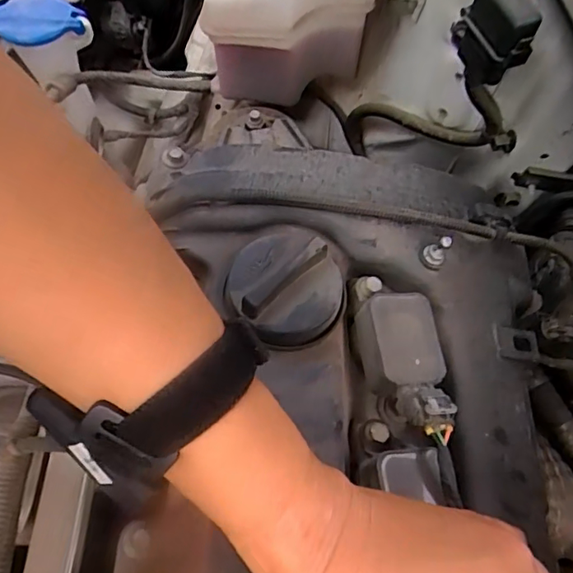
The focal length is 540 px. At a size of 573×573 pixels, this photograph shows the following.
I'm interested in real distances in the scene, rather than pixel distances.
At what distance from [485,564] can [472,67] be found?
1.095 ft

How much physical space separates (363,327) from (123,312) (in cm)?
16.1

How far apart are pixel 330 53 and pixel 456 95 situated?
123 millimetres

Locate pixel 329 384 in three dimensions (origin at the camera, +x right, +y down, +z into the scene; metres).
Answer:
(0.023, 0.052, 0.284)

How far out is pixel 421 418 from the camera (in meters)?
0.274

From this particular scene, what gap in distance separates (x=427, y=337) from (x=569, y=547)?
0.252 metres

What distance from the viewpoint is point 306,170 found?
0.346 metres

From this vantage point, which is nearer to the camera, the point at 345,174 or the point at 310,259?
the point at 310,259

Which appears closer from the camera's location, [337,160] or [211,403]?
[211,403]

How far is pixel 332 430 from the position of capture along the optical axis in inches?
10.86

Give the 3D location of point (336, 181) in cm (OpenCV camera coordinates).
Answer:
(3.2, -6.8, 34.9)

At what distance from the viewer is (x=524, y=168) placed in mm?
473

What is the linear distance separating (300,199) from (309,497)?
0.186 meters

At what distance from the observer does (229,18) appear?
0.422 m

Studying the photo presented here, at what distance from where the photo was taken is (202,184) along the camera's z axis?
13.37 inches

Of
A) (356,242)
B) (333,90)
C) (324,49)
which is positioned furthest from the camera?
(333,90)

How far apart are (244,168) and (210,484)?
212 millimetres

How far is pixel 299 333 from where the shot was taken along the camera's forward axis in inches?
11.42

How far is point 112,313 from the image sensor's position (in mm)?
184

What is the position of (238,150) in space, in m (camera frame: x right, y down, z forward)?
(-0.032, -0.091, 0.358)

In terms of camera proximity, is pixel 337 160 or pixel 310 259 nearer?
pixel 310 259

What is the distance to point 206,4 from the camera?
0.431 m

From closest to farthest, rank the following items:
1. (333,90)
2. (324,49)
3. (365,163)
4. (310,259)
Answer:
(310,259) < (365,163) < (324,49) < (333,90)
